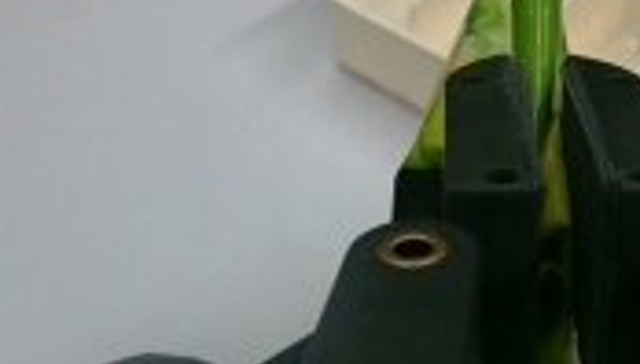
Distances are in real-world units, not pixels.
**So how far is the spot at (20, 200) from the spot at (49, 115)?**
Somewhere around 5.4 centimetres.

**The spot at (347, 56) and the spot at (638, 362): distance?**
The distance is about 34.0 centimetres.

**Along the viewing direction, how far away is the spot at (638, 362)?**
About 8.4 centimetres.

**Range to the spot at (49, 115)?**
Close to 41.1 centimetres.

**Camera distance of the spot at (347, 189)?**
Looks like 37.1 centimetres.

